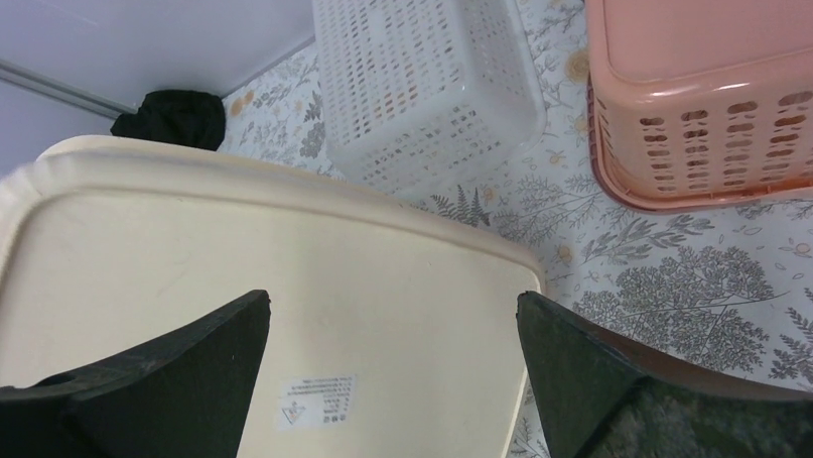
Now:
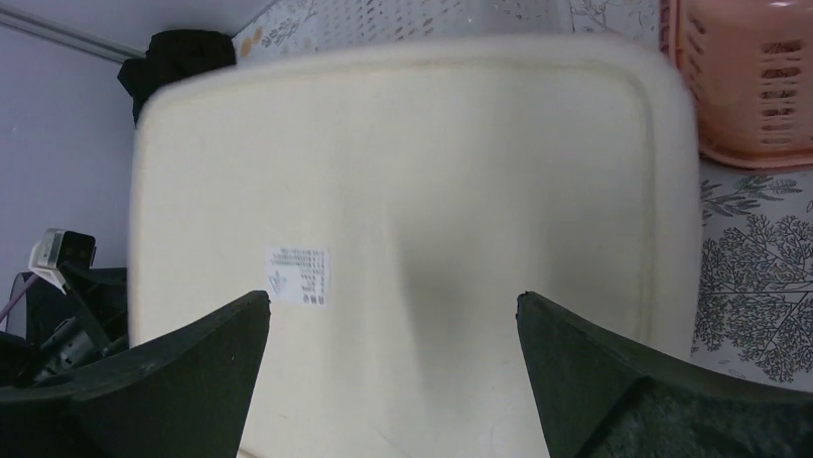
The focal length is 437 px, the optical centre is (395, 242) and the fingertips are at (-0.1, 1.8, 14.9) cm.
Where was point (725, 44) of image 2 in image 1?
[619, 118]
